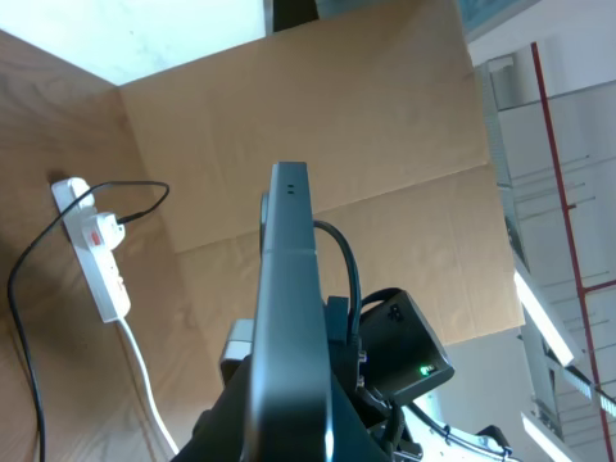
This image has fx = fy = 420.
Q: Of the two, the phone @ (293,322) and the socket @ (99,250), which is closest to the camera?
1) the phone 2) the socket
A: 1) the phone
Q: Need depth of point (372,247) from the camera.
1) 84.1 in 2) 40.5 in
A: 2) 40.5 in
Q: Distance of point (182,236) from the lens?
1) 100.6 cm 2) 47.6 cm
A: 1) 100.6 cm
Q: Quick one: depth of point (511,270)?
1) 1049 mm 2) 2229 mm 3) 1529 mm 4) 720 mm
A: 1) 1049 mm
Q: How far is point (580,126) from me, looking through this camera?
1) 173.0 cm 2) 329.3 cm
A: 2) 329.3 cm
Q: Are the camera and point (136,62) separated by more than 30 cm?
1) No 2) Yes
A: 2) Yes
